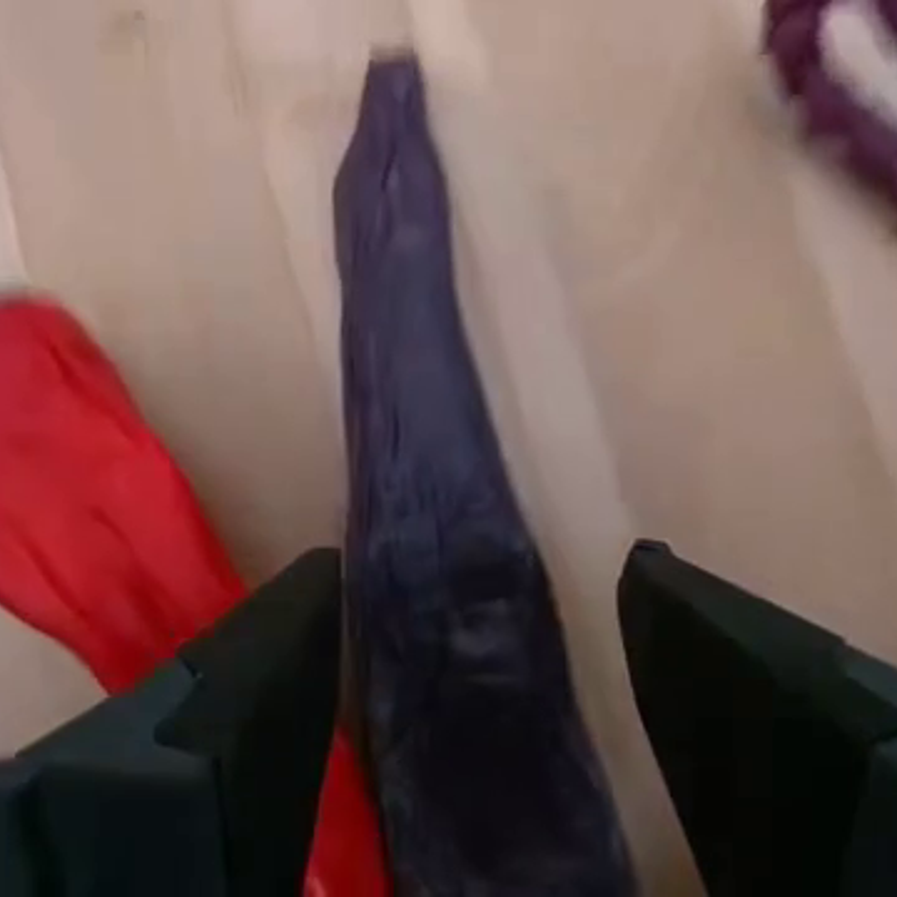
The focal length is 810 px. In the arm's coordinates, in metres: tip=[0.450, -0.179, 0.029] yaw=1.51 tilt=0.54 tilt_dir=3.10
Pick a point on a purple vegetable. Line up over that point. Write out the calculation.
Purple vegetable: at (427, 539)
Where the gripper would land: (489, 582)
Error right in the picture ≈ -0.008 m
Error up in the picture ≈ 0.007 m
Picture right, in the arm's axes = (cos(yaw), sin(yaw)) = (cos(1.51), sin(1.51)) = (0.061, 0.998)
Picture up, in the arm's axes = (-sin(yaw), cos(yaw)) = (-0.998, 0.061)
Move = error right × picture right + error up × picture up = -0.008 × (0.061, 0.998) + 0.007 × (-0.998, 0.061) = (-0.007, -0.008) m
Goal = tip + move = (0.450, -0.179) + (-0.007, -0.008) = (0.443, -0.187) m
Length of the move = √((-0.007)² + (-0.008)²) = 0.011 m
Lined up before moving (within 0.02 m)? 0.011 < 0.02, so yes
